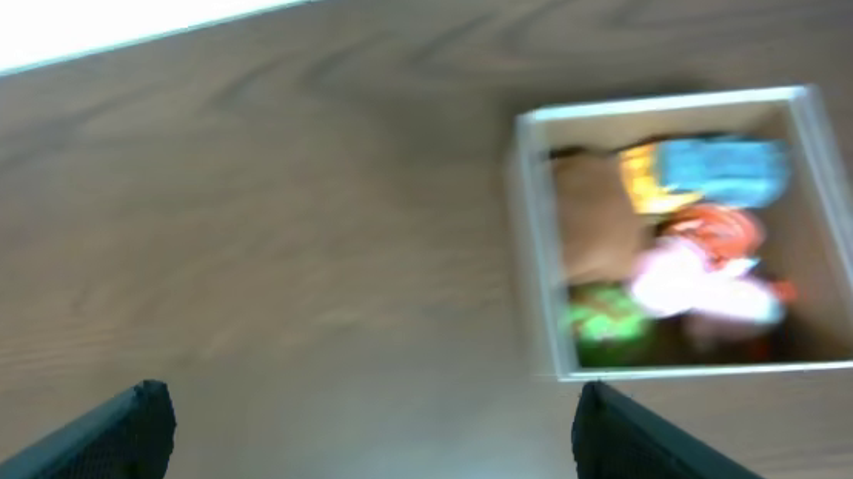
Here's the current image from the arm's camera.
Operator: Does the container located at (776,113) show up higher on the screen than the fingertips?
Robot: Yes.
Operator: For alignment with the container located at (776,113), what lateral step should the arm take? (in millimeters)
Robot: The left/right displacement of the container located at (776,113) relative to the tool tip is 302 millimeters to the right.
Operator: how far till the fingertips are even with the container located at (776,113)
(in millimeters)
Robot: The forward distance from the fingertips along the gripper's axis to the container located at (776,113) is 294 millimeters.
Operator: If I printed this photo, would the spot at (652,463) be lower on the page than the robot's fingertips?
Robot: Yes.
